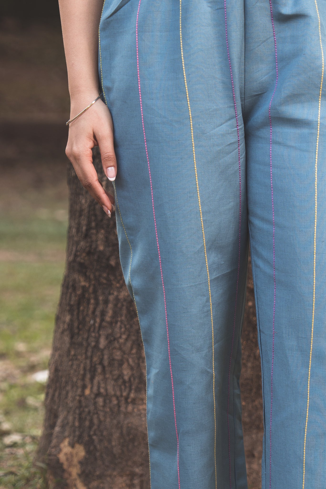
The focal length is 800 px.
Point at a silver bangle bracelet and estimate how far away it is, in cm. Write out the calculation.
Pixel: (83, 110)
Edges: (66, 125), (102, 92)
Span in pixels = √((102 − 66)² + (125 − 92)²) = 49 px
Actual span ≈ 6.6 cm
Depth = focal length × actual span ÷ span in pixels = 800 × 6.6 ÷ 49 = 107.8 cm
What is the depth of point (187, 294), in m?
1.047
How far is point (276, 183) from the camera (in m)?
1.007
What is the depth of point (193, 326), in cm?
105.3
